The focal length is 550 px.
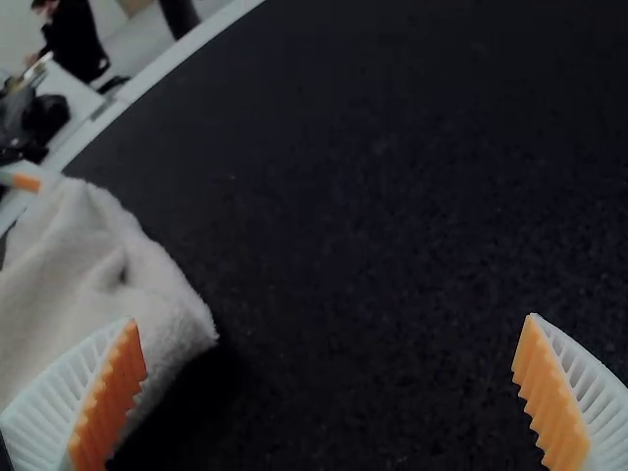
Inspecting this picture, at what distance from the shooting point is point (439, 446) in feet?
0.49

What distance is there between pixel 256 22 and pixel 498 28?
12.97 inches

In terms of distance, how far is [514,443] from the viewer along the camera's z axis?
139mm

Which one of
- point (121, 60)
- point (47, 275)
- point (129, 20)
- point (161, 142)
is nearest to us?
point (47, 275)

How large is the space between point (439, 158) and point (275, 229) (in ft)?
0.28

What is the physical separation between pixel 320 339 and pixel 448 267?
0.181 ft

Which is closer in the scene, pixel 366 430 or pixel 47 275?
pixel 366 430

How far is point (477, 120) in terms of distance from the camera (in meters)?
0.25

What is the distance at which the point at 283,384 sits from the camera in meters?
0.20

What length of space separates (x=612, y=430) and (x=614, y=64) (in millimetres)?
214

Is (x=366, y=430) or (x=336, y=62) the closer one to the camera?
(x=366, y=430)

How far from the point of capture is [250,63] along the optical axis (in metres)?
0.45

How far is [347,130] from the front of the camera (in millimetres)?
295

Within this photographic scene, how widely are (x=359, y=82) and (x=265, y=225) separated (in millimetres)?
119

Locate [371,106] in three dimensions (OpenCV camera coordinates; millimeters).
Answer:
(29, -79, 300)

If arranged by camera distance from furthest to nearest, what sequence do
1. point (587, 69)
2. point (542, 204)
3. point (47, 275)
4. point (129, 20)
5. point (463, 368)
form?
point (129, 20)
point (47, 275)
point (587, 69)
point (542, 204)
point (463, 368)

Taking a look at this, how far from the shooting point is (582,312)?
15.5 centimetres

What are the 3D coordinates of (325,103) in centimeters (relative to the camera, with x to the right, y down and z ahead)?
(0.3, -8.8, 32.9)

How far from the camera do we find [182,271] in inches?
11.07

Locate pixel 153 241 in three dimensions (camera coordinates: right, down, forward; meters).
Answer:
(-0.097, -0.002, 0.302)

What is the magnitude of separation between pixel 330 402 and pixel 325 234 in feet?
0.28

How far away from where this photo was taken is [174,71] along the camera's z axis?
0.57 m

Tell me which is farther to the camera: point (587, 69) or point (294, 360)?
point (587, 69)
